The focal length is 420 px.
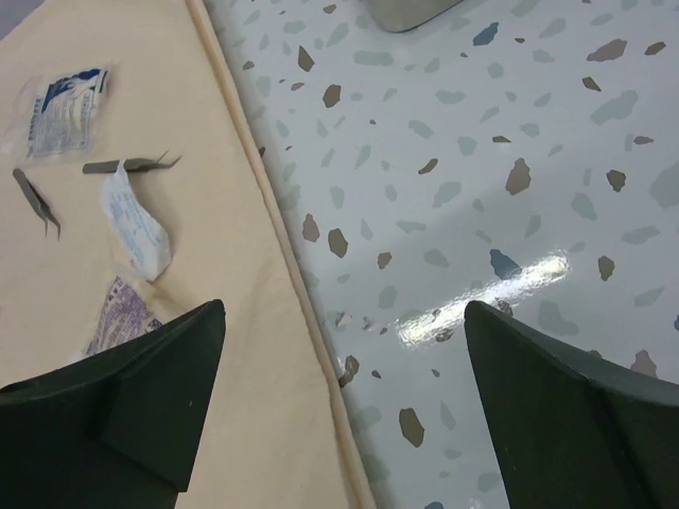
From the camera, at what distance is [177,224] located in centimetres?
31.9

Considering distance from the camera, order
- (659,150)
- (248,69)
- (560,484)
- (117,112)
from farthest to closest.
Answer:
1. (117,112)
2. (248,69)
3. (659,150)
4. (560,484)

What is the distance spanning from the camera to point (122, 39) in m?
0.399

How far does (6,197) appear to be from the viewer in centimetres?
41.0

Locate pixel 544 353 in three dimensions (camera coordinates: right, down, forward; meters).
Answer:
(0.045, 0.021, 0.094)

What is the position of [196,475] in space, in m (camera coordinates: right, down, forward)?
(-0.096, 0.137, 0.264)

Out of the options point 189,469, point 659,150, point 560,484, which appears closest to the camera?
point 560,484

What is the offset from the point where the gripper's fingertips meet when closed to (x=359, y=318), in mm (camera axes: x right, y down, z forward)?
(8, 17, 106)

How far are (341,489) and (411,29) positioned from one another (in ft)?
0.981

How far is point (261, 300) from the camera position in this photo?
0.902 feet

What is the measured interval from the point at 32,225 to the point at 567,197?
44.6 centimetres

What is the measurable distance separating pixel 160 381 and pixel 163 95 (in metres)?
0.333

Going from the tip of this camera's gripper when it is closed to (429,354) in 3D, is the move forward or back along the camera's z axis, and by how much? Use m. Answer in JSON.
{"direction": "forward", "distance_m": 0.086}

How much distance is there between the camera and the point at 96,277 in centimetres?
34.0

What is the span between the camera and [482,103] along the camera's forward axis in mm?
260

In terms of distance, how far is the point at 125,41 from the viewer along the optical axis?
0.396 m

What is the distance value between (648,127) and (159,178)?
0.337 m

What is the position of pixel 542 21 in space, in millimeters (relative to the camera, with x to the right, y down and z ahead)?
(122, -150, 258)

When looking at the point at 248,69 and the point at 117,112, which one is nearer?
the point at 248,69

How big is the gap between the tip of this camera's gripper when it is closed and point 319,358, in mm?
112

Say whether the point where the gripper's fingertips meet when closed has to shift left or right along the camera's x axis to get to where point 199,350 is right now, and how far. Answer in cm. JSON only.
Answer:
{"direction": "left", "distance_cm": 4.3}

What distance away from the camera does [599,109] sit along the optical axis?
23.4 cm

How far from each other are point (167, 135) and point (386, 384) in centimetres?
26.9

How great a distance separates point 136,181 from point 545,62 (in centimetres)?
31.8

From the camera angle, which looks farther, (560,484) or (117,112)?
(117,112)

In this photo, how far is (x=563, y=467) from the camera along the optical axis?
8.2 centimetres

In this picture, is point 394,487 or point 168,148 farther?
point 168,148
